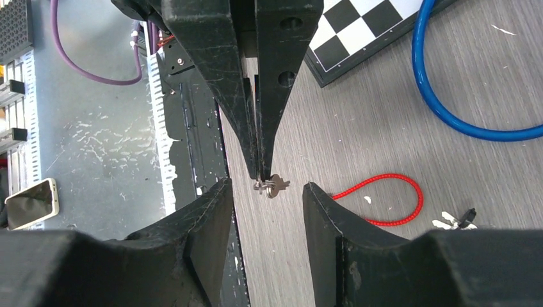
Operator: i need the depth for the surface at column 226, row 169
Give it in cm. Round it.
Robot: The depth is 43 cm.
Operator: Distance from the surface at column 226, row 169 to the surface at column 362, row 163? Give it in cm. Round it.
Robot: Estimated: 20 cm.
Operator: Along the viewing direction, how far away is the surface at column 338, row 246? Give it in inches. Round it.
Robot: Maybe 3 in.
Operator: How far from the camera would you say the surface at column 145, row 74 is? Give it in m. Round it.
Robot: Estimated at 0.50 m.
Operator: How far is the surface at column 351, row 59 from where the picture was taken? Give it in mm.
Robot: That's 347 mm.
